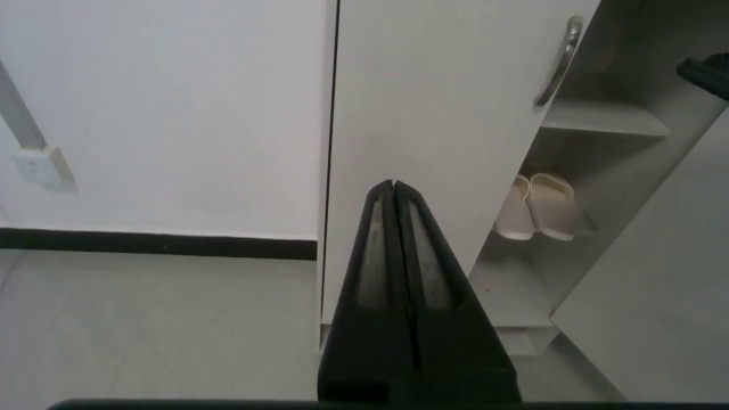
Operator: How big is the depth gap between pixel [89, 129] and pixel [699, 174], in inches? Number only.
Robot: 9.3
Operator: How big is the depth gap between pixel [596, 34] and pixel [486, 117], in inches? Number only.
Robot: 9.1
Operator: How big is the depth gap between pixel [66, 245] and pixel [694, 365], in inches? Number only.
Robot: 14.7
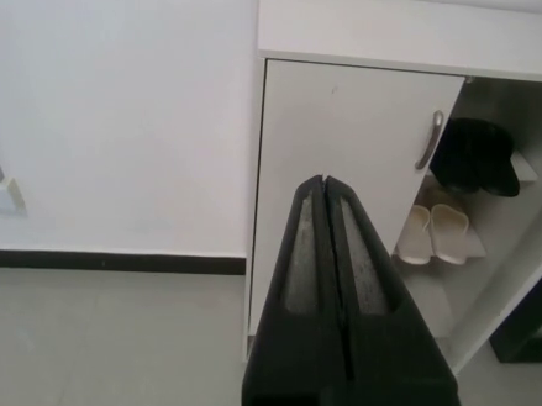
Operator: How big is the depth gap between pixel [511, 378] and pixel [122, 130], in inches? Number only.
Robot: 6.7
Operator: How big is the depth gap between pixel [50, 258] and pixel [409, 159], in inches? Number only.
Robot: 22.6
